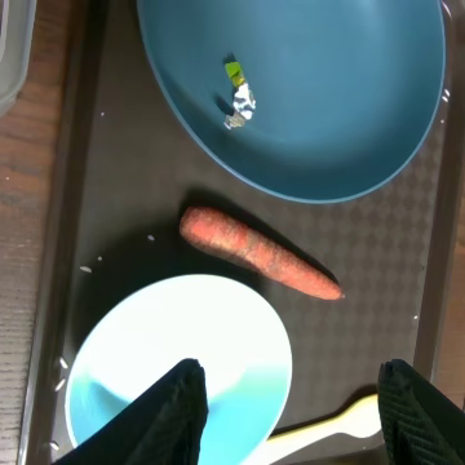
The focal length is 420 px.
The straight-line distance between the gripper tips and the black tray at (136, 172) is 7.4 inches.
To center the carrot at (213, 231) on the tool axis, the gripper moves 1.7 inches left and 1.3 inches down.
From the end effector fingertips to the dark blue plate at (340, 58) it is 10.4 inches.
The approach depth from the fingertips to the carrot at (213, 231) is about 5.9 inches.
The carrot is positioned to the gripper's left.
